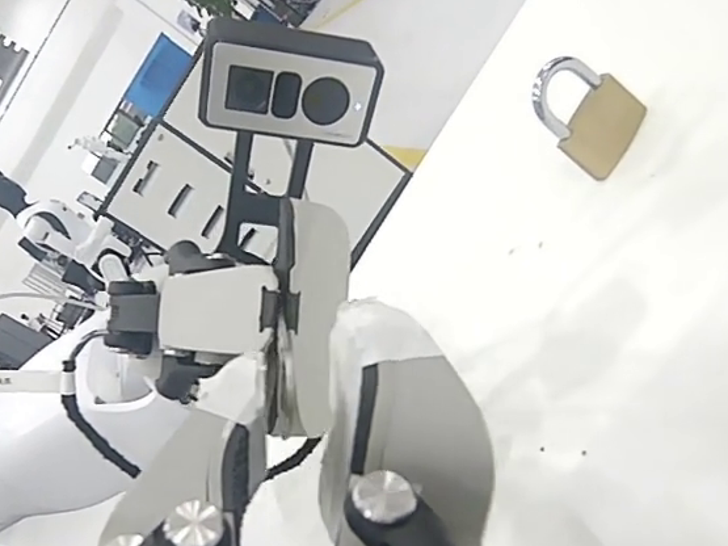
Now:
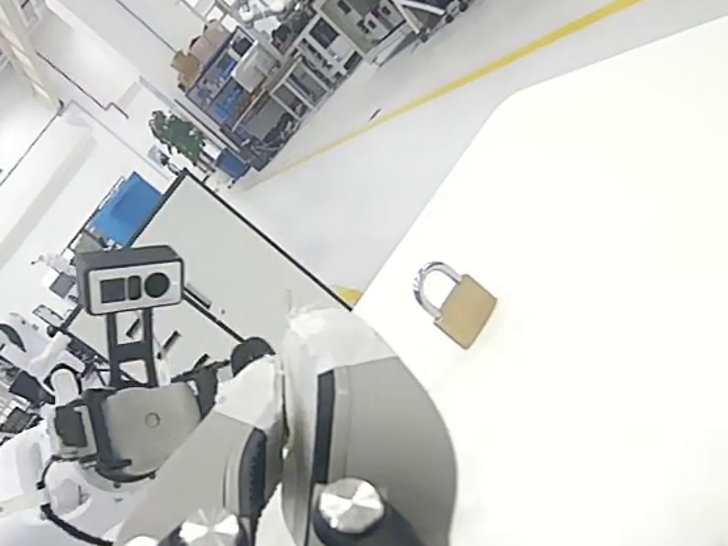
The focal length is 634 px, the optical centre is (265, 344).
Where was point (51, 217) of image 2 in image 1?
[85, 97]
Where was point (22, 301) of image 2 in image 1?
[64, 188]
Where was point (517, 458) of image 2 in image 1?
[698, 320]
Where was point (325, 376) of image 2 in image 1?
moved
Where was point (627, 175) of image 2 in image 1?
out of view
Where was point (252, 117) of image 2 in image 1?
out of view
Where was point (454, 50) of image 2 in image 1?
out of view
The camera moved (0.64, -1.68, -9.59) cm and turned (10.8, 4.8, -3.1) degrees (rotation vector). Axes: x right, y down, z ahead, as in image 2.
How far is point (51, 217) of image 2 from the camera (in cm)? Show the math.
Same point in image 1: (85, 97)
Lens distortion: small
Without the rotation = (85, 97) rotated by (-10.8, -4.8, 3.1) degrees = (48, 212)
Shift in y = 212 − 217 = -5 px, too small to triangulate
Depth ≈ 618.7 cm
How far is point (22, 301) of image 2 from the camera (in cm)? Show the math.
Same point in image 1: (64, 188)
Lens distortion: small
Without the rotation = (64, 188) rotated by (-10.8, -4.8, 3.1) degrees = (16, 296)
Shift in x = 16 − 22 = -6 px, too small to triangulate
Depth ≈ 611.5 cm
